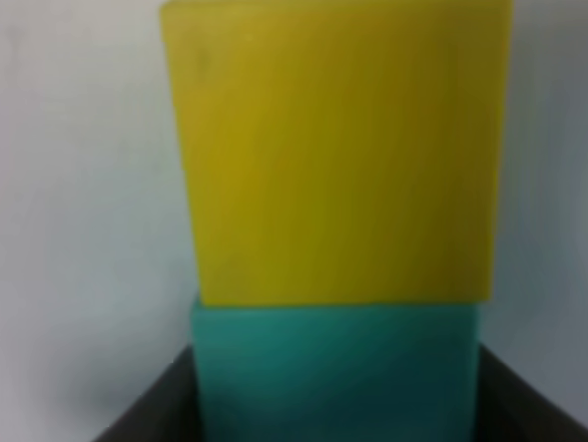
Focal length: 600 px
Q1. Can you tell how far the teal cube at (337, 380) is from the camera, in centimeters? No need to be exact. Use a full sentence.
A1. The distance from the camera to the teal cube at (337, 380) is 9 cm.

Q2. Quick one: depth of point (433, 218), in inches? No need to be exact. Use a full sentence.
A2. Point (433, 218) appears at a camera distance of 3 in.

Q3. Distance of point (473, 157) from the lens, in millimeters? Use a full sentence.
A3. The camera is separated from point (473, 157) by 81 mm.

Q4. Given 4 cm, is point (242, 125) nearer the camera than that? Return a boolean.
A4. False

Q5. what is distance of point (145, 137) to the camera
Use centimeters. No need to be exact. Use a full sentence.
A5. Point (145, 137) lies at roughly 12 cm from the camera.

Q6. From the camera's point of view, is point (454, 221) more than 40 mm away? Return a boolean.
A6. True

